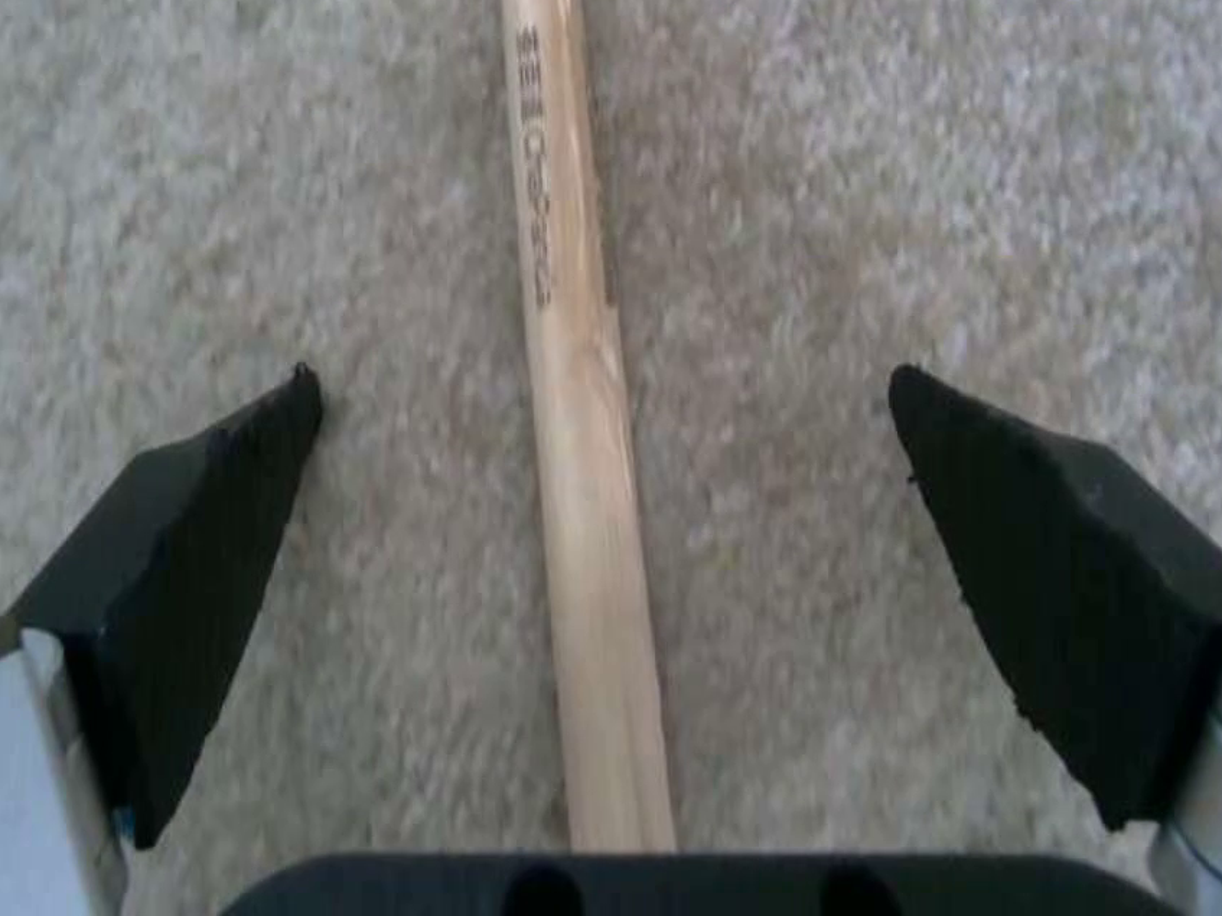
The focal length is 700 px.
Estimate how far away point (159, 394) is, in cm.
11.8
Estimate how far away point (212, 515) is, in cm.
8.7
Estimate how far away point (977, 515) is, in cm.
10.0
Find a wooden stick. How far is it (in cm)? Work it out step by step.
Location: (602, 625)
Edges: (531, 369), (621, 359)
Apparent span = √((621 − 531)² + (369 − 359)²) = 91 px
Physical span ≈ 1.5 cm
Depth = focal length × physical span ÷ apparent span = 700 × 1.5 ÷ 91 = 11.5 cm
